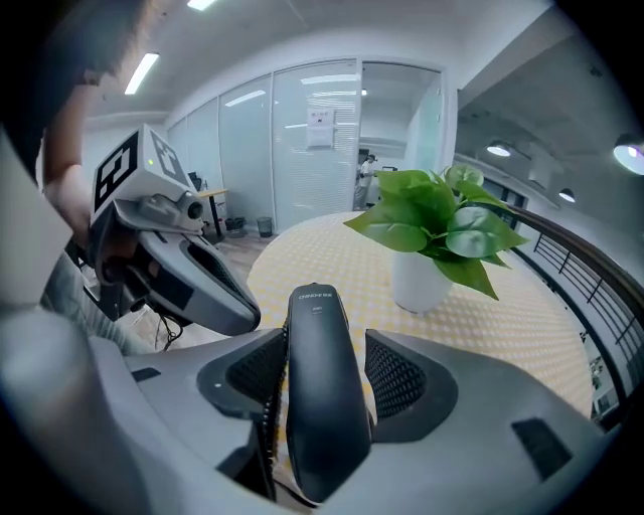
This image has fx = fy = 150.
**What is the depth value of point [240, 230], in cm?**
214.0 centimetres.

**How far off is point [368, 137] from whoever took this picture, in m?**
3.191 metres.

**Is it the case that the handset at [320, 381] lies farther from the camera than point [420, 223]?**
No.

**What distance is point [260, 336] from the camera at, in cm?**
7.8 centimetres.

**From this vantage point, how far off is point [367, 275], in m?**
0.272 metres.

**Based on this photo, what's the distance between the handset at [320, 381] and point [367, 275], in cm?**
21.6 centimetres.

